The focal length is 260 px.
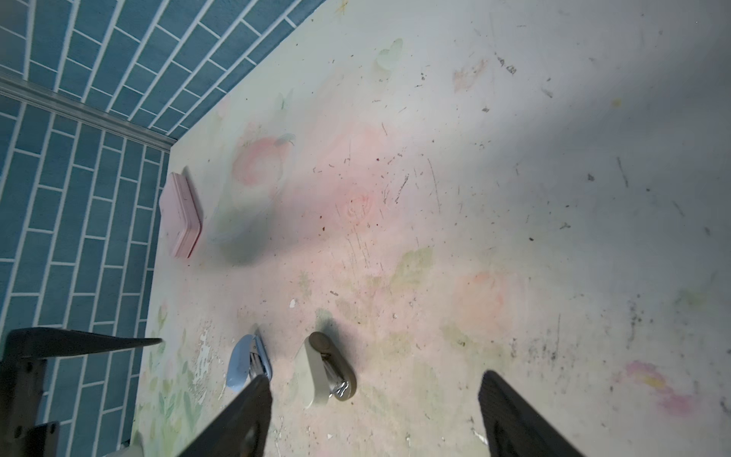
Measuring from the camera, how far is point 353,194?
28.5 cm

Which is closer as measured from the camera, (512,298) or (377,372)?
(512,298)

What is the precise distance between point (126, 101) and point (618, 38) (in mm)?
871

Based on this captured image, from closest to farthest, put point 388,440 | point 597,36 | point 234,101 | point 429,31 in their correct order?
point 597,36, point 388,440, point 429,31, point 234,101

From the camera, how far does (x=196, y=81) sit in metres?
0.55

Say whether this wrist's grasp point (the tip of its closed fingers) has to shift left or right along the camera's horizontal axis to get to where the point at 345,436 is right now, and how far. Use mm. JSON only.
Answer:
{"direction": "left", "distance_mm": 25}

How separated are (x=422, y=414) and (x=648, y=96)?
25.1 cm

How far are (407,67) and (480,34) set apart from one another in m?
0.07

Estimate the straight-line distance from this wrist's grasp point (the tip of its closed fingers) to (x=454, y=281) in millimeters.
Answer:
132

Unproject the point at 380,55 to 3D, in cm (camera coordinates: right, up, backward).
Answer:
(1.0, 19.5, -29.2)

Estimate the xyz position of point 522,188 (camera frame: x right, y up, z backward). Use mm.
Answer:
(109, 35, -187)

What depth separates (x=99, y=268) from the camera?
61.6 cm

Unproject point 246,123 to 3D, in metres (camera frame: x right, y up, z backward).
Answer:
(-0.227, 0.194, -0.465)

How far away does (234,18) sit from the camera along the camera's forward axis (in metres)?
0.43

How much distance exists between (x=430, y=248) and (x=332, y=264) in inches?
4.58

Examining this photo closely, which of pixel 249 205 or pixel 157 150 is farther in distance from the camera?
pixel 157 150

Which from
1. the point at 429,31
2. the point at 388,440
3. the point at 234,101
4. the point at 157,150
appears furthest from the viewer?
the point at 157,150

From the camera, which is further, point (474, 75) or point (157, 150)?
point (157, 150)

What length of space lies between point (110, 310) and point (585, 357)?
89.9cm

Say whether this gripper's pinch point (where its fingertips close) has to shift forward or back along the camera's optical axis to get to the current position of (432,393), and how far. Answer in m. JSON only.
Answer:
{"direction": "forward", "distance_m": 0.109}

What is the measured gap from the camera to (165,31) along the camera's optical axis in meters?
0.45

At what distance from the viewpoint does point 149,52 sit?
1.593 feet

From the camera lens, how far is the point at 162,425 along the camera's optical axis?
0.50 m

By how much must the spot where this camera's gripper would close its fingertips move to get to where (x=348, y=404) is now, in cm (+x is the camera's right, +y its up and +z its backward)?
(-2.1, -9.9, -15.5)

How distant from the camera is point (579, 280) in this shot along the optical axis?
6.33 inches

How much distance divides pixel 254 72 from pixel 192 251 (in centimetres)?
34.8

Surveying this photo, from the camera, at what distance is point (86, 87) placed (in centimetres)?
56.0
